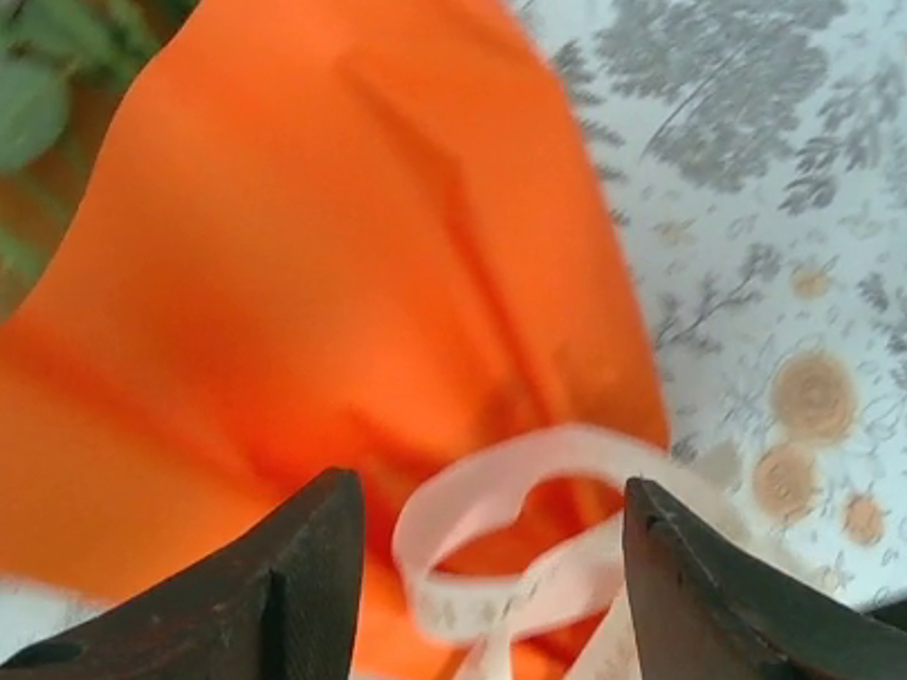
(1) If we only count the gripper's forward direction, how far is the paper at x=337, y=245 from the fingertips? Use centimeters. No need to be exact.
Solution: Close to 14 centimeters.
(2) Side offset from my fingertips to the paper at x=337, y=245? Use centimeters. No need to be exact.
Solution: My estimate is 5 centimeters to the left.
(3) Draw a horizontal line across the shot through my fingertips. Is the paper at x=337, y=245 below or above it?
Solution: The paper at x=337, y=245 appears above the fingertips in the shot.
